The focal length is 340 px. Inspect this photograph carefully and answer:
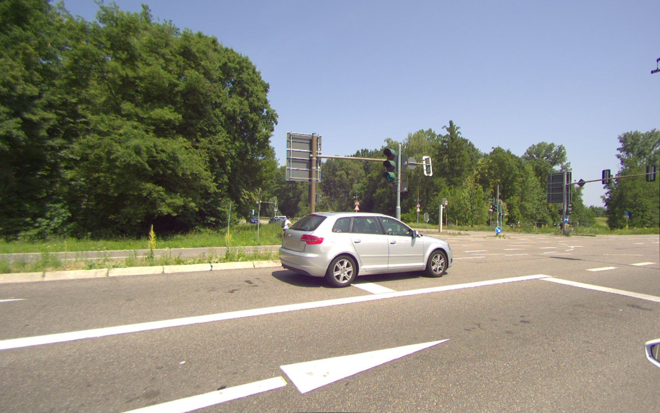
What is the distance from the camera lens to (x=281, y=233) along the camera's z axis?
21.2 ft

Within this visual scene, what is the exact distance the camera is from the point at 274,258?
20.4ft

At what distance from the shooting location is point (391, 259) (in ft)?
23.6

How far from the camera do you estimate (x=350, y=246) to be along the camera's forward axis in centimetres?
649

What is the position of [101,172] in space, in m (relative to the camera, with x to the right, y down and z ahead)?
(-12.56, -1.88, 18.40)

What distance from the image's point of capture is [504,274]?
26.1 ft

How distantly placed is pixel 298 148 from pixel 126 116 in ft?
33.0

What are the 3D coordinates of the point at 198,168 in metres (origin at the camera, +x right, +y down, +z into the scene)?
(-8.71, -2.56, 22.05)

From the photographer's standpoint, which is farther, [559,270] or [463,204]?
[463,204]

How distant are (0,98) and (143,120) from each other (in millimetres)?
6168

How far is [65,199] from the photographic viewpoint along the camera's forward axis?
20.7 meters

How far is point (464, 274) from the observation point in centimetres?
783

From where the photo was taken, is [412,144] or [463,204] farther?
[412,144]

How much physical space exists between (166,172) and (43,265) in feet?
48.6

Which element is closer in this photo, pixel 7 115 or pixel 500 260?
pixel 500 260

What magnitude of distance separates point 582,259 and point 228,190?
88.0ft

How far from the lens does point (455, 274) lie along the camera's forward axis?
7.85 meters

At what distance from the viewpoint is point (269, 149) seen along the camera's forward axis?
38236 millimetres

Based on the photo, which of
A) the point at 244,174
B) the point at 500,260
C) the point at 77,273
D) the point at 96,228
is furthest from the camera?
the point at 244,174

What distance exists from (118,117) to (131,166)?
2653 millimetres

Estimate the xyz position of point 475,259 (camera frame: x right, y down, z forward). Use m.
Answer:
(4.34, 1.47, 10.28)

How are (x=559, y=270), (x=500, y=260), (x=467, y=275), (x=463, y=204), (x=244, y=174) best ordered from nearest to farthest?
(x=467, y=275) → (x=559, y=270) → (x=500, y=260) → (x=244, y=174) → (x=463, y=204)

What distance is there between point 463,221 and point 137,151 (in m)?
51.0
